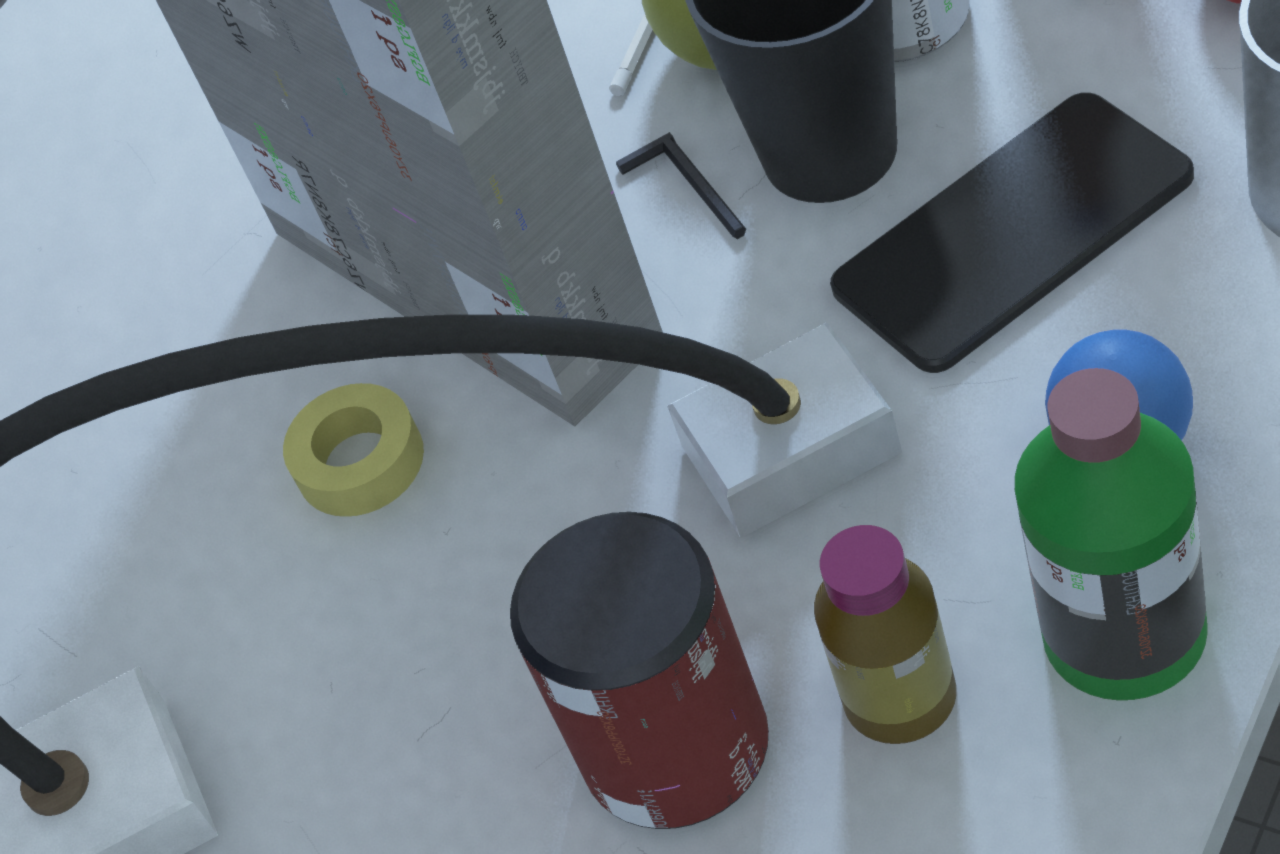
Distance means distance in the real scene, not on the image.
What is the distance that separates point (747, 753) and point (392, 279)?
29.7 cm

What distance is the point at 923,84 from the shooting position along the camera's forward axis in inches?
44.39

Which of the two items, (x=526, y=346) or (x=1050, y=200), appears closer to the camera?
(x=526, y=346)

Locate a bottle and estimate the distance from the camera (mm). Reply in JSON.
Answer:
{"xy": [883, 637], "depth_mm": 870}

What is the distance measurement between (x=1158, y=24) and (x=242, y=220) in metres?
0.44

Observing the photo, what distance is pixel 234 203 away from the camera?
46.64 inches

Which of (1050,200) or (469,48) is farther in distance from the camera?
(1050,200)

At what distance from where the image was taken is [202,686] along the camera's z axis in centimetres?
101.4

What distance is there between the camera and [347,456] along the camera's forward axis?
1.07 metres

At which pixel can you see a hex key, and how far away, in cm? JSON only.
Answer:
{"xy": [689, 174], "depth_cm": 111.8}

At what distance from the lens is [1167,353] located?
946 millimetres

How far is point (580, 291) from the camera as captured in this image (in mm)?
1010

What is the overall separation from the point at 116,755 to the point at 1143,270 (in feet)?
1.53

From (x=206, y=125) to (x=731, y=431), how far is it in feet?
1.24

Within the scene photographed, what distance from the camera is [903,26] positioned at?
43.97 inches

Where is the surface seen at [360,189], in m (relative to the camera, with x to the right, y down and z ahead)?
(-0.117, -0.100, 1.031)

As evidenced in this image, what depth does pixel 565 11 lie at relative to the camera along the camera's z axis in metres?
1.21

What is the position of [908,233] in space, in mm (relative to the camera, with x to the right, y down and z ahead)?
(116, -84, 1064)

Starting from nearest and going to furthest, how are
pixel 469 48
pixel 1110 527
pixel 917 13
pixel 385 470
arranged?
pixel 1110 527, pixel 469 48, pixel 385 470, pixel 917 13
